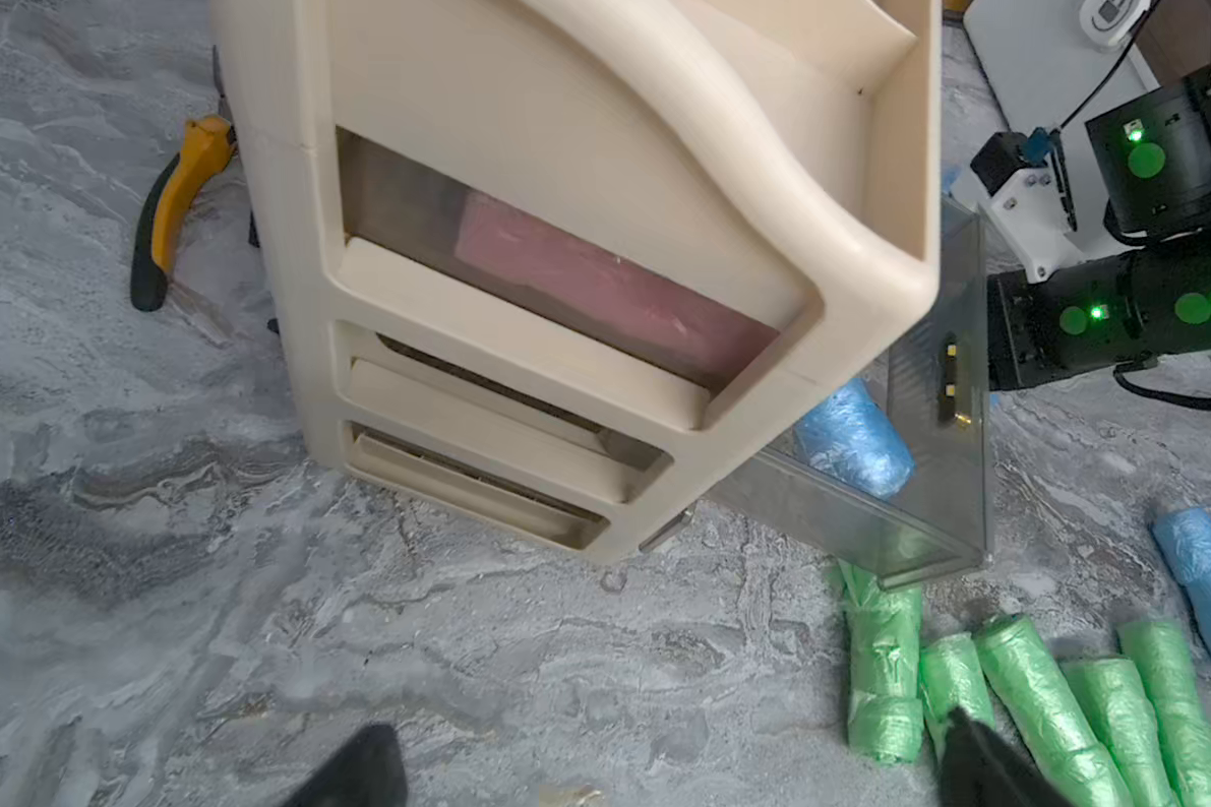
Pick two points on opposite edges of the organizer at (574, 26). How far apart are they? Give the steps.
True span ≈ 16.2 cm
Edge pixels: (249, 181), (936, 178)
Span in the image = sqrt((936 - 249)^2 + (181 - 178)^2) = 687 px
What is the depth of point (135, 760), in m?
0.26
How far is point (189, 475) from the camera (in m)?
0.30
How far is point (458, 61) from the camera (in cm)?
13.3
